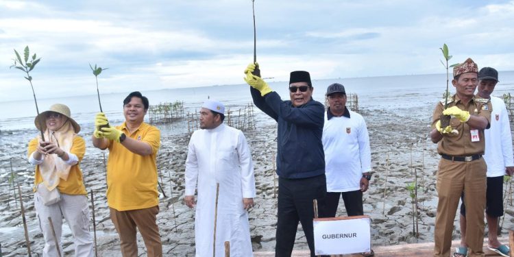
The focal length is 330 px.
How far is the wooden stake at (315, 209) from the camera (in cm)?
267.0
